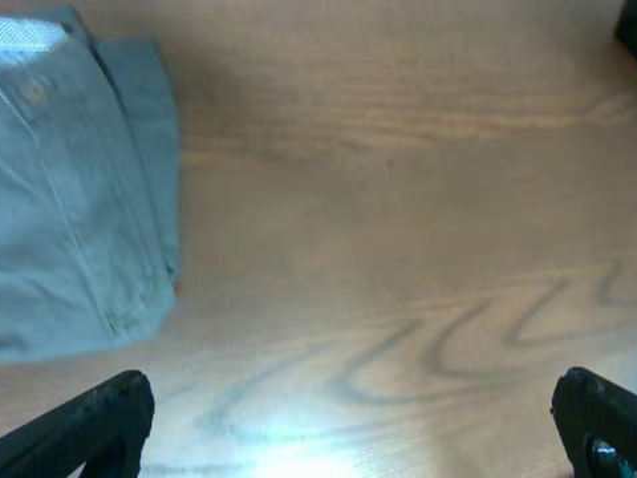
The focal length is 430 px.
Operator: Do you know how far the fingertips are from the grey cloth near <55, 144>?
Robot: Roughly 0.323 m.
